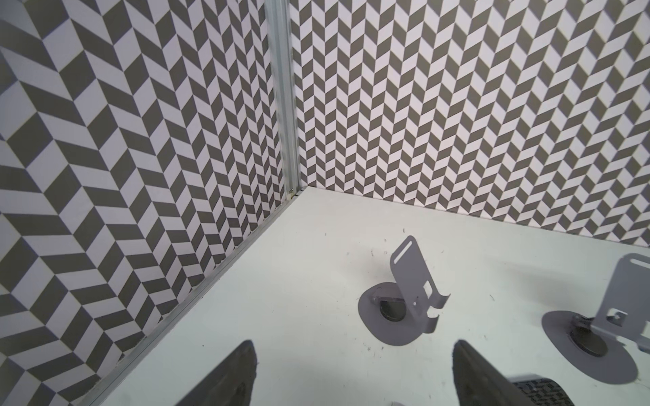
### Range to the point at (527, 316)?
roughly 12 inches

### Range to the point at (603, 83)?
roughly 14 inches

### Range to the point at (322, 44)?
roughly 17 inches

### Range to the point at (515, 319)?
roughly 12 inches

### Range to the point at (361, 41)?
roughly 17 inches

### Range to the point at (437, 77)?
roughly 16 inches

